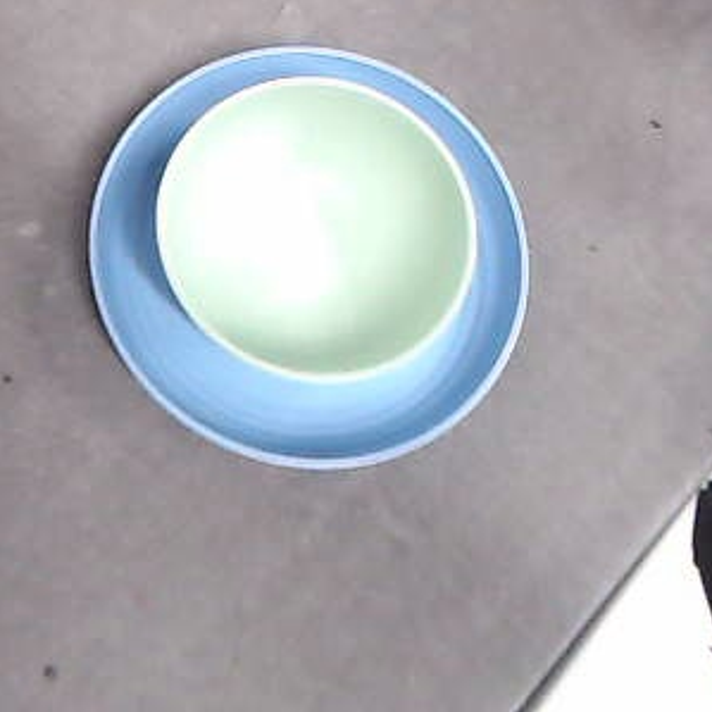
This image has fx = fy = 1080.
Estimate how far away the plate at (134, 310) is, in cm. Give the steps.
Physical size ≈ 20.0 cm
Opposite edges: (89, 258), (527, 258)
Apparent size = 527 - 89 = 438 px
Distance = focal length * physical size / apparent size = 1080 * 20.0 / 438 = 49.3 cm
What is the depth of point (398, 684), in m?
0.46
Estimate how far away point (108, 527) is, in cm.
45.7
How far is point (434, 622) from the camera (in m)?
0.47
